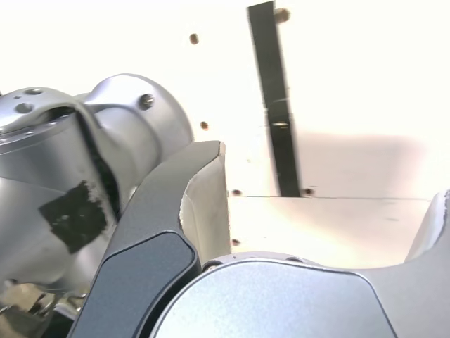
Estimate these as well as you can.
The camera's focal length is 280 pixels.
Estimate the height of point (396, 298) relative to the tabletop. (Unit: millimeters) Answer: 157mm
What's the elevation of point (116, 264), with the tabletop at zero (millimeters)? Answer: 163mm
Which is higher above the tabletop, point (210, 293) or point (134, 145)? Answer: point (210, 293)
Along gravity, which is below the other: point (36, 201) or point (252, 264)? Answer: point (36, 201)
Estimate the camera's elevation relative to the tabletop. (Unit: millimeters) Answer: 196mm
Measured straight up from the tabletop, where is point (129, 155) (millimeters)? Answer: 54mm
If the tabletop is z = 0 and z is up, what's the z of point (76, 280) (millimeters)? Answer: 124mm
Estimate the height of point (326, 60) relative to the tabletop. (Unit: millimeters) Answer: 0mm
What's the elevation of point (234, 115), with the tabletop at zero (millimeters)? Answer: 0mm
